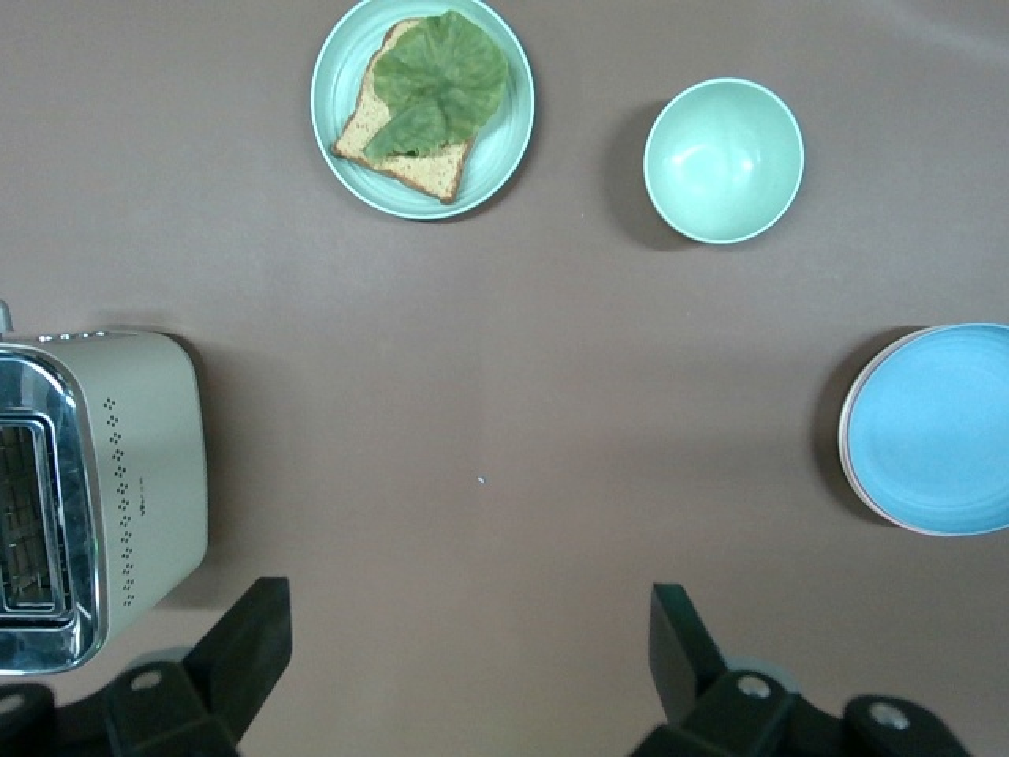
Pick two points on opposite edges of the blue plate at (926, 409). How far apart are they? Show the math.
Actual size: about 19.3 cm
Edges: (923, 330), (923, 532)
Size in pixels = 532 - 330 = 202 px
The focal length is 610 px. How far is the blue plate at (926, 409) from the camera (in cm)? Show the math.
Distance = focal length * actual size / size in pixels = 610 * 19.3 / 202 = 58.3 cm
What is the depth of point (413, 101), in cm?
53.0
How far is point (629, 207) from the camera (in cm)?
57.1
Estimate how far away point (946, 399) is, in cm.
57.5
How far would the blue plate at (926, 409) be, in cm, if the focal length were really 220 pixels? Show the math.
Distance = focal length * actual size / size in pixels = 220 * 19.3 / 202 = 21.0 cm
